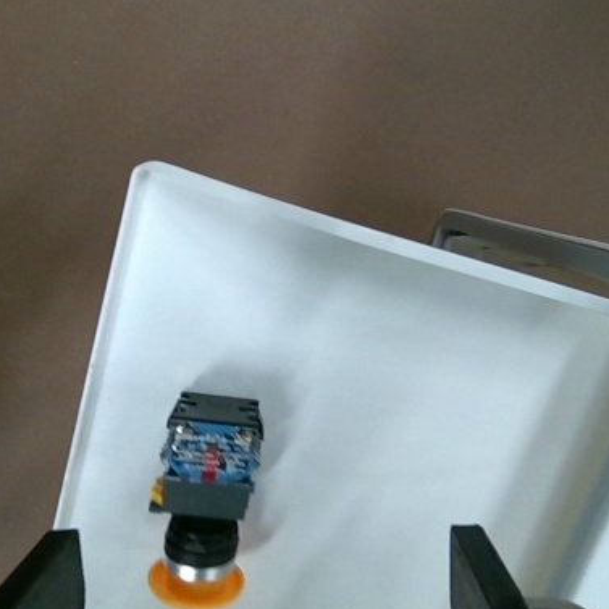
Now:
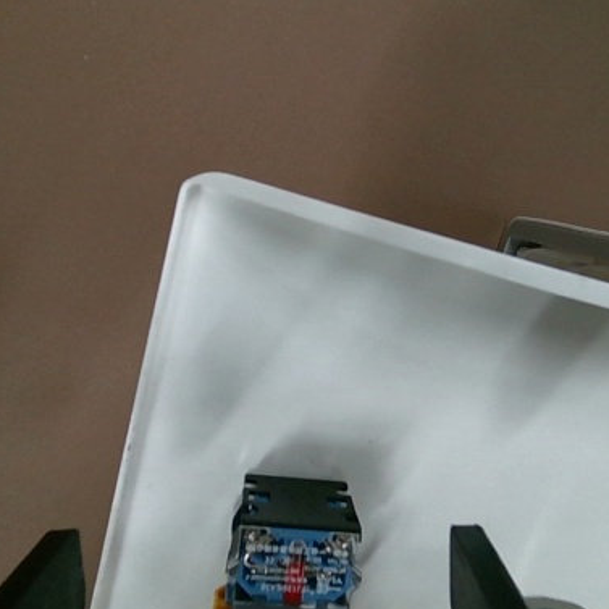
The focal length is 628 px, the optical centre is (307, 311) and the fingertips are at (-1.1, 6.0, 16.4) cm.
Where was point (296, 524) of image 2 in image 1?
[211, 420]
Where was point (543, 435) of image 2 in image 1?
[417, 371]
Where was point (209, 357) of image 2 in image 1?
[156, 304]
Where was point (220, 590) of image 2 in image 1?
[160, 476]
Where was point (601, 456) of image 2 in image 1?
[461, 389]
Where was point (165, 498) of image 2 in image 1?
[122, 411]
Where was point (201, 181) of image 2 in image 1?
[149, 168]
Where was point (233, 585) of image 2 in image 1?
[166, 467]
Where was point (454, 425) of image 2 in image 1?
[347, 360]
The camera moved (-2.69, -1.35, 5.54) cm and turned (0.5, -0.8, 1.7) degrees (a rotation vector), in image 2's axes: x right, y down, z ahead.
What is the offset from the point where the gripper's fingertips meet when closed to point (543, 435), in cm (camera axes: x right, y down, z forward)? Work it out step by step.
Match in image 1: (417, 371)
Lens distortion: small
Without the rotation = (417, 371) rotated by (-0.5, 0.8, -1.7) degrees = (428, 373)
Shift in x = 428 - 543 = -115 px
Pixels from centre = 428 - 307 = 121 px
Depth = (focal length × move right - pixels from centre × move ahead) / shift = (628 × (-2.69) - 121 × 5.54) / (-115) = (-1689.32 - 670.34) / (-115) = -2359.66 / (-115) = 20.5 cm
Right of the camera = (x - centre x) × depth / focal length = (543 - 307) × 20.5 / 628 = 7.7 cm
Down from the camera = (y - centre y) × depth / focal length = (435 - 311) × 20.5 / 628 = 4.0 cm
Offset = (right, down, depth) - fingertips = (7.7, 4.0, 20.5) - (-1.1, 6.0, 16.4) = (8.8, -2.0, 4.1) cm
Between the fingers? no
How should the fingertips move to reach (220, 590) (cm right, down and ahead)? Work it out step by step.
Match in image 1: (160, 476)
Lens distortion: small
Without the rotation = (160, 476) rotated by (-0.5, 0.8, -1.7) degrees = (174, 486)
Shift in y = 486 - 590 = -104 px
Pixels from centre = 486 - 311 = 175 px
Depth = (focal length × move down - pixels from centre × move ahead) / shift = (628 × (-1.35) - 175 × 5.54) / (-104) = (-847.8 - 969.5) / (-104) = -1817.3 / (-104) = 17.5 cm
Right of the camera = (x - centre x) × depth / focal length = (220 - 307) × 17.5 / 628 = -2.4 cm
Down from the camera = (y - centre y) × depth / focal length = (590 - 311) × 17.5 / 628 = 7.8 cm
Offset = (right, down, depth) - fingertips = (-2.4, 7.8, 17.5) - (-1.1, 6.0, 16.4) = (-1.3, 1.8, 1.1) cm
Between the fingers? no
